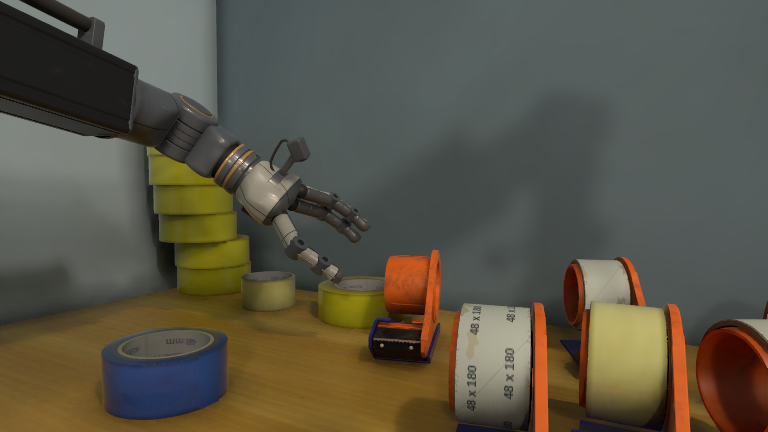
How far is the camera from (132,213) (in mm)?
838

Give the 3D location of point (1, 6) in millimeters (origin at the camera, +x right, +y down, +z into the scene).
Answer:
(-288, -158, 370)

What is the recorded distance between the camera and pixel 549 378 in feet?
1.664

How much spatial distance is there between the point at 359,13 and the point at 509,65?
27.8 centimetres

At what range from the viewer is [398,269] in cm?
60.0

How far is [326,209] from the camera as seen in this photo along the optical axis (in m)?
0.668

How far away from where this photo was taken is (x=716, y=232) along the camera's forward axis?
600mm

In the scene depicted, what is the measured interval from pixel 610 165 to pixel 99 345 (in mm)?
686

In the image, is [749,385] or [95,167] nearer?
[749,385]

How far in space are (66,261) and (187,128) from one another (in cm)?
35.7

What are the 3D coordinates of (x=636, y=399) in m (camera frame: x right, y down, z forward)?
(0.165, 0.120, 0.321)

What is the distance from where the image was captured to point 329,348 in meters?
0.591

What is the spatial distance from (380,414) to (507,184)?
0.410m

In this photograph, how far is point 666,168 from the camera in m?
0.622

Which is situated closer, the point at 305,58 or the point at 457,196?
the point at 457,196

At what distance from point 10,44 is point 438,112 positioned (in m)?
0.538

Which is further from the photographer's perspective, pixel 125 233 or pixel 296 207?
pixel 125 233

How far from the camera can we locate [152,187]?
87.0 centimetres

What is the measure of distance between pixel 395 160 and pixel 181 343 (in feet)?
1.441

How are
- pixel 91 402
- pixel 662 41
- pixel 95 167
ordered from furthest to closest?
pixel 95 167, pixel 662 41, pixel 91 402

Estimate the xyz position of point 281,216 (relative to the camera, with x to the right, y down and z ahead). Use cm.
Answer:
(-11.9, 0.1, 57.1)

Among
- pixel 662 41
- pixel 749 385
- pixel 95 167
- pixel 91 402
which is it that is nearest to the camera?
pixel 749 385

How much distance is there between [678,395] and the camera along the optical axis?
29.6 centimetres
